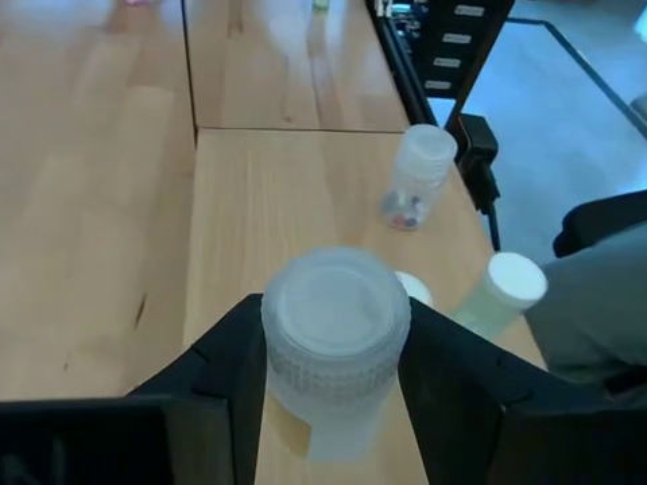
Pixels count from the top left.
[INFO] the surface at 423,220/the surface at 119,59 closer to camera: The surface at 423,220.
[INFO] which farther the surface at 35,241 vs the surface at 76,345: The surface at 35,241.
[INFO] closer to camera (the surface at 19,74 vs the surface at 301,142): The surface at 301,142.
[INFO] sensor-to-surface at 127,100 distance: 409 mm.
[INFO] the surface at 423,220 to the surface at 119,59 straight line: 368 mm.
